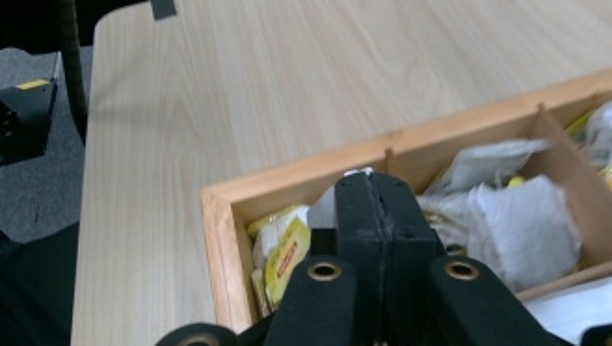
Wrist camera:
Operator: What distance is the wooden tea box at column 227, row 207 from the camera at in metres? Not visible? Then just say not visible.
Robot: 0.163
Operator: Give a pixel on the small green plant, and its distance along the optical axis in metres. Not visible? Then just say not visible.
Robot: not visible
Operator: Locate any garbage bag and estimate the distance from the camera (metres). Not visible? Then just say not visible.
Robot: not visible
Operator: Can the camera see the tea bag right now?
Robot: Yes
